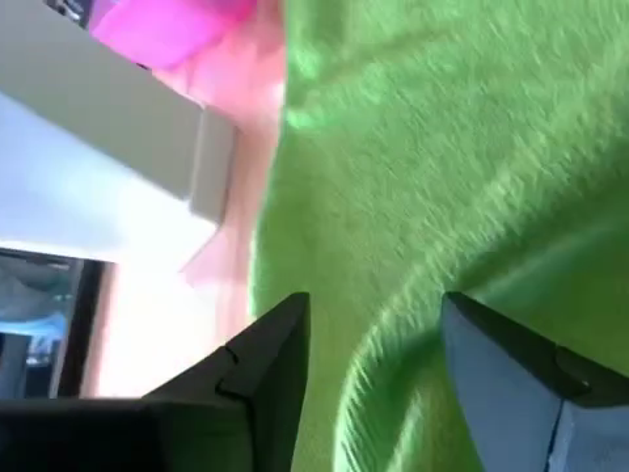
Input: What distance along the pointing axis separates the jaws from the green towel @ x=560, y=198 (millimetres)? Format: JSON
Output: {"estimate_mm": 13}
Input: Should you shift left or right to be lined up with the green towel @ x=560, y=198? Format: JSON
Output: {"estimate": "right"}
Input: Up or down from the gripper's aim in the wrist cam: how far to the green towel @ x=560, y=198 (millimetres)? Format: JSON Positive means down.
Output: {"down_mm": -27}
